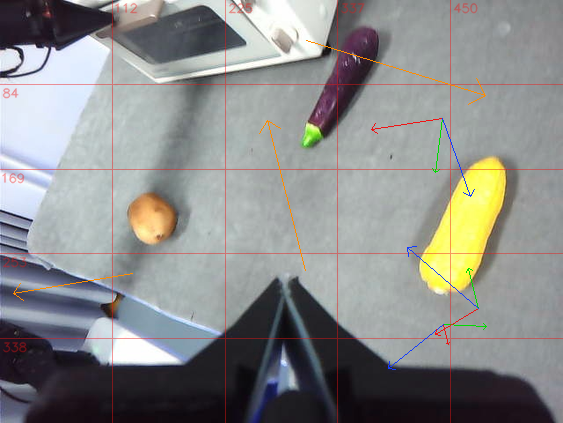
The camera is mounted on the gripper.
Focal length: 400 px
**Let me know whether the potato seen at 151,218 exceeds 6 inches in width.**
No

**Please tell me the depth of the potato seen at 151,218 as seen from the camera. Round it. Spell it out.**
Twenty-three inches

